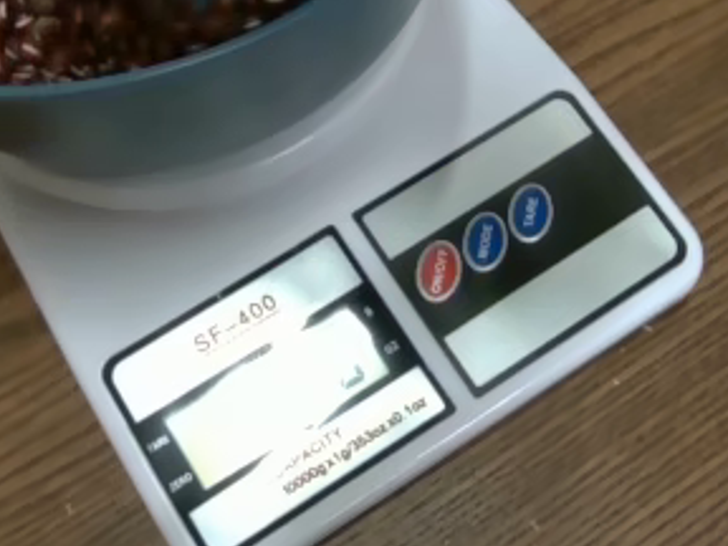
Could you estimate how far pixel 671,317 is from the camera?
Approx. 21.9 centimeters.
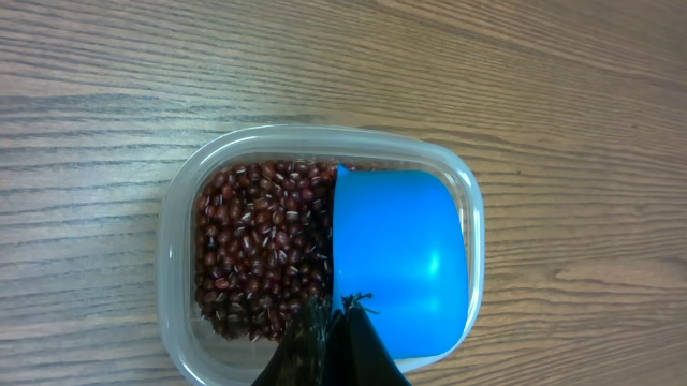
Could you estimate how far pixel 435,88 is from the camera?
Approx. 26.9 centimeters.
